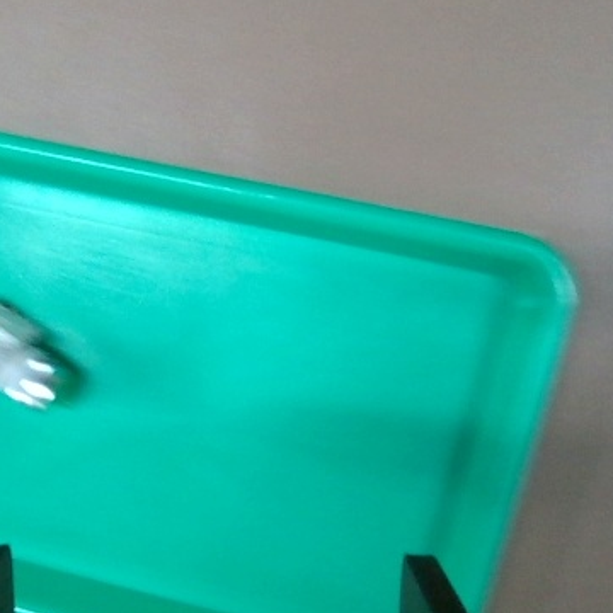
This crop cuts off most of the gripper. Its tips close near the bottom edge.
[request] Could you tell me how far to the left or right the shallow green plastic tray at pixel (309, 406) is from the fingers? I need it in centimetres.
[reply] I'd say 4.1 centimetres right.
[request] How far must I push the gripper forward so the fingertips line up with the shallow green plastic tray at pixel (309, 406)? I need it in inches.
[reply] About 6.9 inches, forward only.
